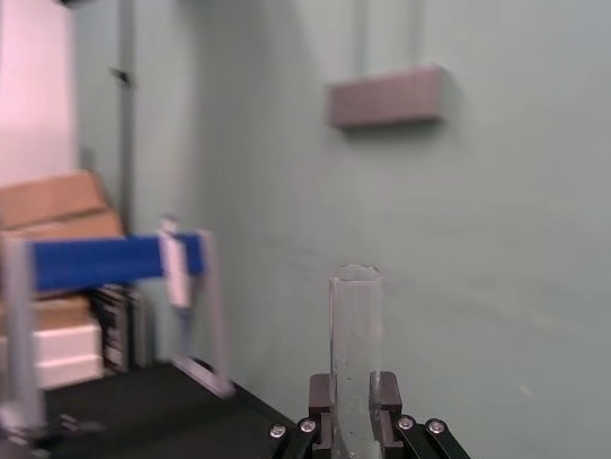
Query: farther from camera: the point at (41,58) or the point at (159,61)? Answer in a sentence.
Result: Of the point at (41,58) and the point at (159,61), the more distant from the viewpoint is the point at (41,58).
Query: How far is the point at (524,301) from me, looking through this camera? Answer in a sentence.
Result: In this image, the depth of the point at (524,301) is roughly 26.7 in.
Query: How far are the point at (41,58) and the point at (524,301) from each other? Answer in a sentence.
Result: The vector from the point at (41,58) to the point at (524,301) has a length of 103.7 in.
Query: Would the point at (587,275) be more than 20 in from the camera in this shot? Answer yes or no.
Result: yes
